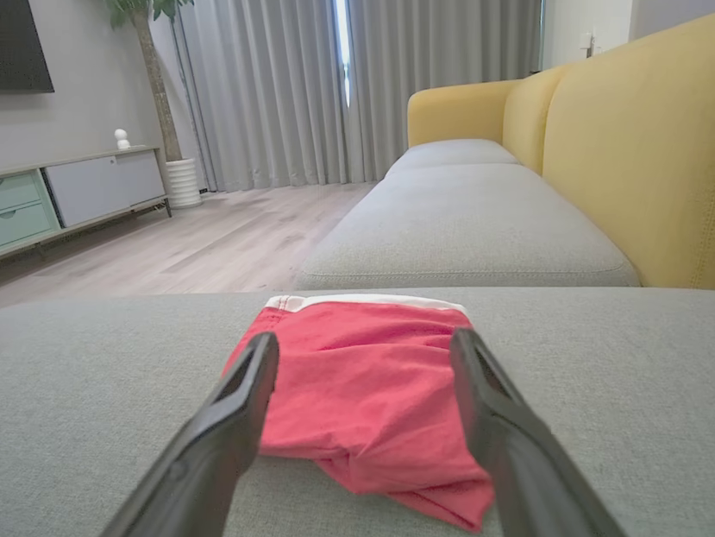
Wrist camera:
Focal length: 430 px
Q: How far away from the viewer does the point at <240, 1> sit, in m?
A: 3.574 m
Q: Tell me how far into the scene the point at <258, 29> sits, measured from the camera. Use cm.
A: 361.8 cm
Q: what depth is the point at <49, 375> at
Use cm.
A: 37.8 cm
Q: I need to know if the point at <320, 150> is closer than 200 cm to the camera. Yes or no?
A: No
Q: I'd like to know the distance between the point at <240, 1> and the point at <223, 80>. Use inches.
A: 24.0 in
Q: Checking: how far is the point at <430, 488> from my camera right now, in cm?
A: 20.8 cm
